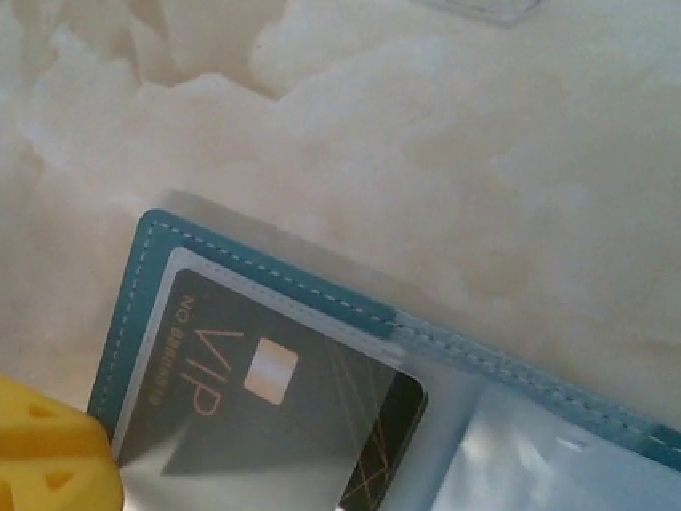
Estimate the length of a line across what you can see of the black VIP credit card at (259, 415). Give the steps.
Actual size ≈ 5.6 cm
Opposite edges: (147, 363), (391, 476)
Size in pixels = √((391 − 147)² + (476 − 363)²) = 269 px
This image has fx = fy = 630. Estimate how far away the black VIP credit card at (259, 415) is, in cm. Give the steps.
Distance from the camera = focal length × actual size ÷ size in pixels = 630 × 5.6 ÷ 269 = 13.1 cm
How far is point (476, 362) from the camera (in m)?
0.109
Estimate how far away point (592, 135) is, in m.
0.101
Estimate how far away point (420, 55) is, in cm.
11.2
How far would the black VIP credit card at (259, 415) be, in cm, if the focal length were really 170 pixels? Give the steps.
Distance from the camera = focal length × actual size ÷ size in pixels = 170 × 5.6 ÷ 269 = 3.5 cm
